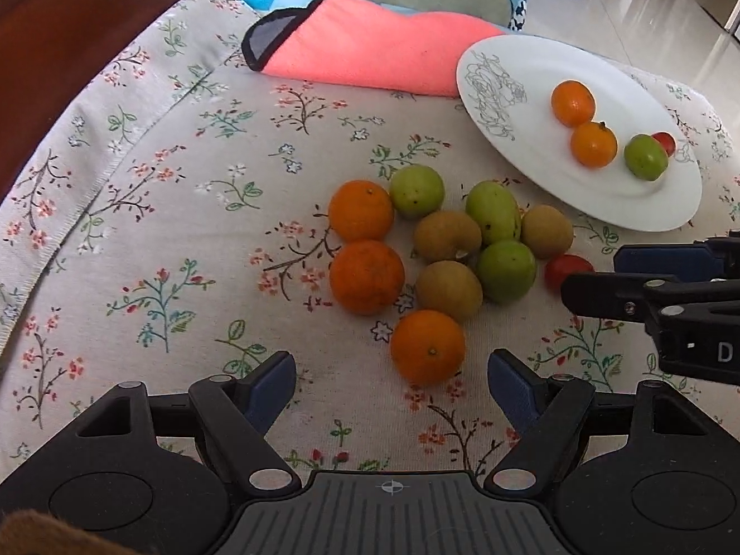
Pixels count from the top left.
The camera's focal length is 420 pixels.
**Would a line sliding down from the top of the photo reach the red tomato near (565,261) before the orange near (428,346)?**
yes

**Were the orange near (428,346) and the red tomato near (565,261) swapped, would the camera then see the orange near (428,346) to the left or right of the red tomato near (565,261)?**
right

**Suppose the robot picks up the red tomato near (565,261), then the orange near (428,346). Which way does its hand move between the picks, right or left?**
left

